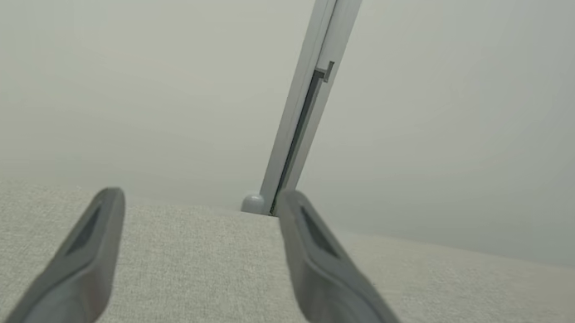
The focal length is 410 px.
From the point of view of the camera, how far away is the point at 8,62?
621 mm

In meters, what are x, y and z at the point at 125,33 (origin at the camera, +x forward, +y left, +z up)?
(0.636, 0.263, 0.213)

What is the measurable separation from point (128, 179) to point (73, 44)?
0.26 meters

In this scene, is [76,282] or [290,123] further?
[290,123]

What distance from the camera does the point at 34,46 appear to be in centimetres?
61.9

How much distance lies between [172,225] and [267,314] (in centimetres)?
14.0

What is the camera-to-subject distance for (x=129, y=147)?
71.1 centimetres

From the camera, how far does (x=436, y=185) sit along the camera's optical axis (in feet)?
2.73

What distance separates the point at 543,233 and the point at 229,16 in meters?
0.76

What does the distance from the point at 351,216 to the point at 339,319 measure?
77.9 centimetres

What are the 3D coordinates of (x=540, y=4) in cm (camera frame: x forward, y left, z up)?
(72.2, -40.1, 25.3)

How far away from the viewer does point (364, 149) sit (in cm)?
78.3

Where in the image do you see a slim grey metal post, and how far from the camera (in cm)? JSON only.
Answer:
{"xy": [322, 69], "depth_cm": 71.3}

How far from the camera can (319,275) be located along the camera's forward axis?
0.08 meters

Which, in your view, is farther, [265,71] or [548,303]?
[265,71]

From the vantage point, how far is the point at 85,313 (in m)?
0.07

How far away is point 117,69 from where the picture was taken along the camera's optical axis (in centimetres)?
65.6

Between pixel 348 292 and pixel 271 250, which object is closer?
pixel 348 292
